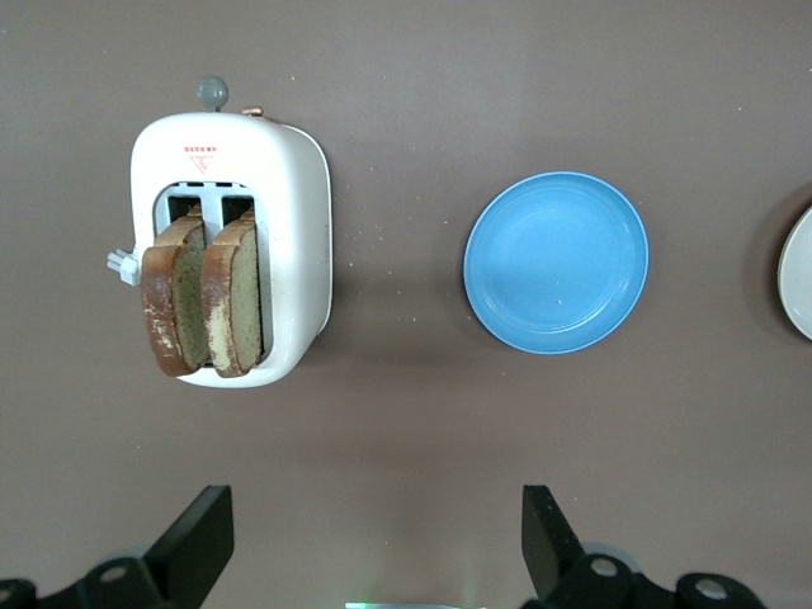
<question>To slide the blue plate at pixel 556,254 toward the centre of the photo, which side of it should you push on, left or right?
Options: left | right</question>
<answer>right</answer>
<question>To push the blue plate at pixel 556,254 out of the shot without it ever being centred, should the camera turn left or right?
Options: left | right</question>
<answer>left</answer>
